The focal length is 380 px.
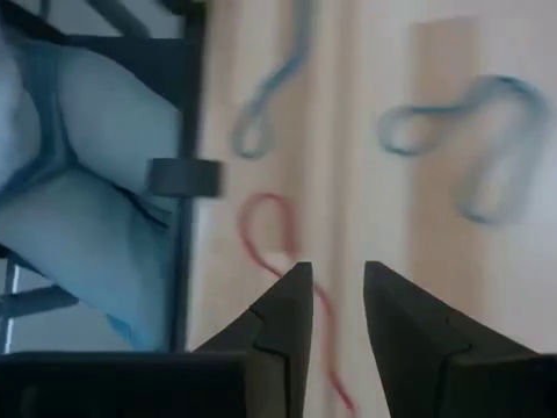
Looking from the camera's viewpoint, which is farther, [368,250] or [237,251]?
[237,251]

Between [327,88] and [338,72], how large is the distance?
0.012 meters

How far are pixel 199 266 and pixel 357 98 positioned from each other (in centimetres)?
15.0

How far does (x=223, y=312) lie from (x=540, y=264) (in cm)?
18.3

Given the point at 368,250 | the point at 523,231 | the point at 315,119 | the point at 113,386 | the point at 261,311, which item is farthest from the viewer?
the point at 315,119

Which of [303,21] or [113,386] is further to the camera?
[303,21]

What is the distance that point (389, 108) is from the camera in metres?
0.217

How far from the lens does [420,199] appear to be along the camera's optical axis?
204mm

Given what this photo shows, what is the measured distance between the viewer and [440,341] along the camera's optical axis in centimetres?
6.1

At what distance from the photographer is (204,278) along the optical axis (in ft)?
0.839

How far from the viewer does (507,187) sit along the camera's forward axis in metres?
0.186

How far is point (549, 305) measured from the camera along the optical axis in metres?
0.173

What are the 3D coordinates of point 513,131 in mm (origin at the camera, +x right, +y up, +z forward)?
(122, 40, 188)

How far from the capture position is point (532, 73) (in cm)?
18.7

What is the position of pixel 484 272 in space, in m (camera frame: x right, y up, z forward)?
(0.106, -0.033, 0.186)

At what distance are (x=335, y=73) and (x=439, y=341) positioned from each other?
0.203 meters

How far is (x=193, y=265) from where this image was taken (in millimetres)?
261
